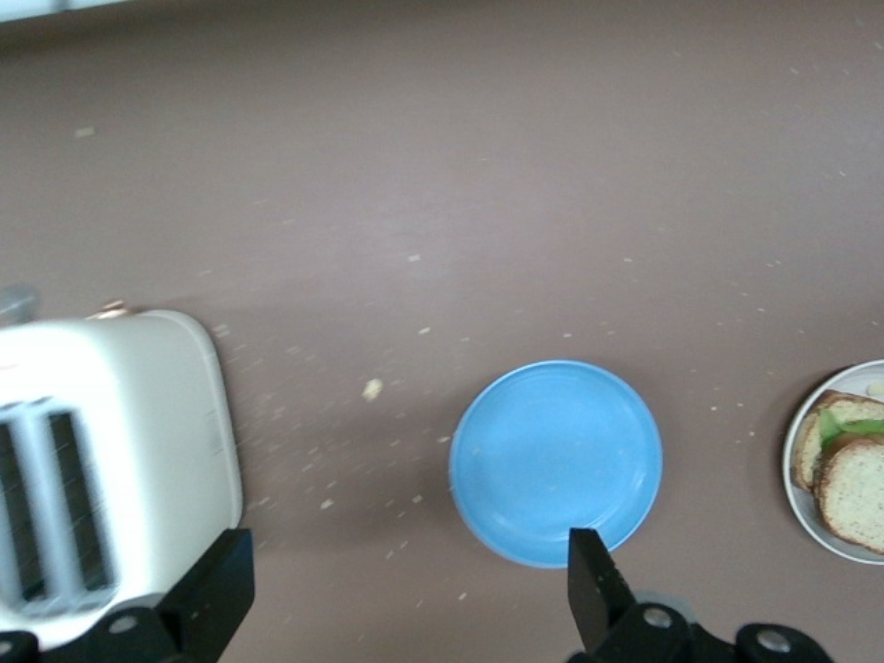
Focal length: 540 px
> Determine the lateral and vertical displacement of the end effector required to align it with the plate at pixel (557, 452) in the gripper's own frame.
The gripper should go 4.6 in to the right and 3.2 in down.
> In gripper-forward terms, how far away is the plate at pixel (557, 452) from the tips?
I'd say 13.8 in.
